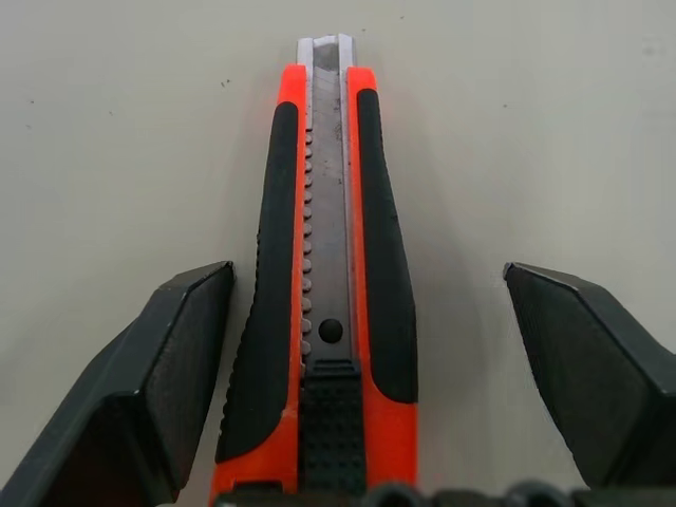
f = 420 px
Check which of the black-and-orange utility knife located at (333, 275) and the spot at (216, 185) is farther from the camera.
Answer: spot at (216, 185)
Looking at this photo, is the spot at (475, 277) farther from the camera than the spot at (567, 414)? True or false?
Answer: true
The spot at (67, 292) closer than 220 millimetres to the lens? True or false?
Answer: true
The black-and-orange utility knife located at (333, 275) is how far from the spot at (375, 244)? Answer in mm. Digits only.
Answer: 12
Quick one: depth of the spot at (284, 78)? Answer in mm. Digits only.
Answer: 116
